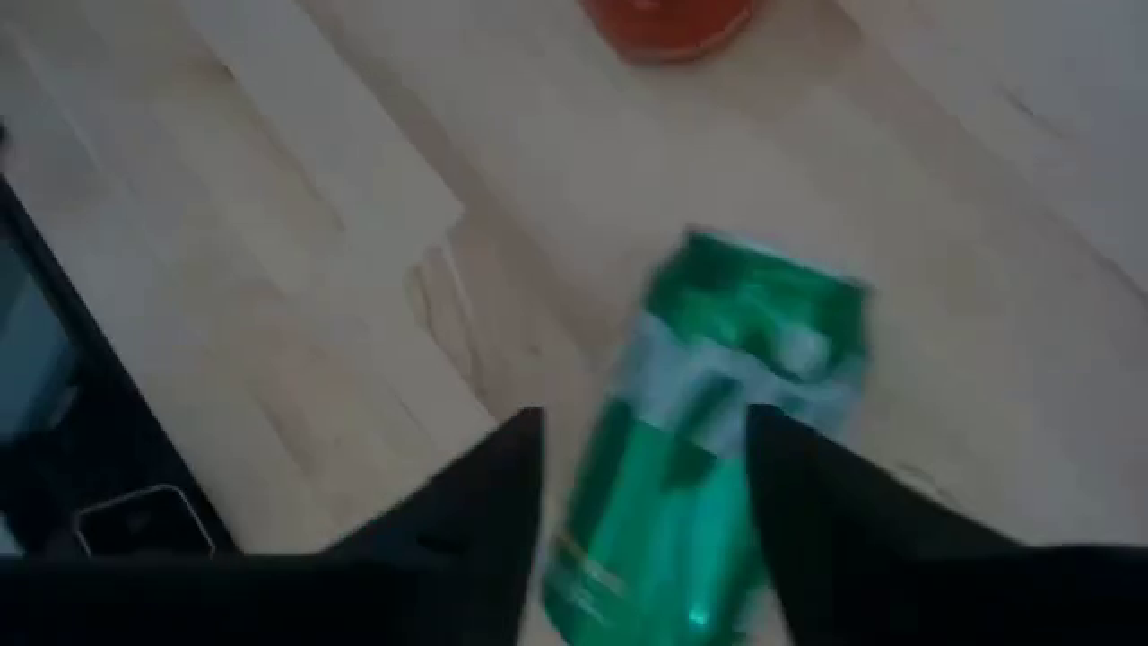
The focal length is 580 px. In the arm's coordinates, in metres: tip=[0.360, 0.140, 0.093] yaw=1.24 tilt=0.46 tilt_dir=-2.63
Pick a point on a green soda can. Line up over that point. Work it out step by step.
Green soda can: pixel (747, 340)
Spot straight below the gripper: (679, 393)
Error right in the picture ≈ 0.016 m
Error up in the picture ≈ 0.014 m
Picture right, in the arm's axes = (cos(yaw), sin(yaw)) = (cos(1.24), sin(1.24)) = (0.325, 0.946)
Picture up, in the arm's axes = (-sin(yaw), cos(yaw)) = (-0.946, 0.325)
Move = error right × picture right + error up × picture up = 0.016 × (0.325, 0.946) + 0.014 × (-0.946, 0.325) = (-0.008, 0.020) m
Target = tip + move = (0.360, 0.140) + (-0.008, 0.020) = (0.352, 0.160) m
Distance to move = √((-0.008)² + 0.020²) = 0.022 m
Already lined up (within 0.02 m)? 0.022 ≥ 0.02, so no
